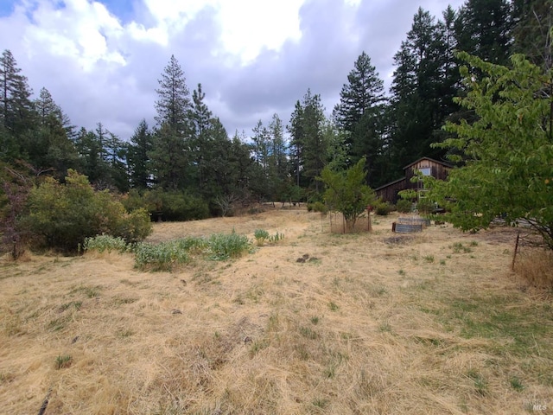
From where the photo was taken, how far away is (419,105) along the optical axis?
2522 centimetres

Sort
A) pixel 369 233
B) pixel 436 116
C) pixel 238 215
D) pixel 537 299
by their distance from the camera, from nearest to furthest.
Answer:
pixel 537 299 → pixel 369 233 → pixel 238 215 → pixel 436 116

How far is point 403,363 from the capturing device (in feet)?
7.46

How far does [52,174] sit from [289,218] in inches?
702

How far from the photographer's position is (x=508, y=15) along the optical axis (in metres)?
20.8

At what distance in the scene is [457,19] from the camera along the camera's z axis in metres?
23.4

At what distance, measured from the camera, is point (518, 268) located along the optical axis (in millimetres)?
4230

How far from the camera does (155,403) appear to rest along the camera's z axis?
6.18ft

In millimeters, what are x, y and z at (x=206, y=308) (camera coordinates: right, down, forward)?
(-950, 1374, 3545)

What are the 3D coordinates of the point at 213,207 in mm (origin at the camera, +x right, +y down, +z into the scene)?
(-5402, 37, 22391)

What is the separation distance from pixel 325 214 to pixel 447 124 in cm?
1301

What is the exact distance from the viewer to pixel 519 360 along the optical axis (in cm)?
222

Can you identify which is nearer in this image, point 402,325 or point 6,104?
point 402,325

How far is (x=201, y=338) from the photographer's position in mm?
2707

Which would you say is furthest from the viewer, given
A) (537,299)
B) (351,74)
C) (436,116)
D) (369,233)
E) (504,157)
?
(351,74)

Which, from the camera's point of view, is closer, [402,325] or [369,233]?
[402,325]

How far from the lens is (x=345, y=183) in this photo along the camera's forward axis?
9875 mm

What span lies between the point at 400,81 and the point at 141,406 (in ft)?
117

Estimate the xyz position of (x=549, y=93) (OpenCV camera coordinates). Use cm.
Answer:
(330, -137, 314)

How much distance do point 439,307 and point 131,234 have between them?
8.38 metres

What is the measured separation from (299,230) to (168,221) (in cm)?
1175

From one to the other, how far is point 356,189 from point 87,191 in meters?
9.04

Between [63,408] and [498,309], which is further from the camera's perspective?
[498,309]
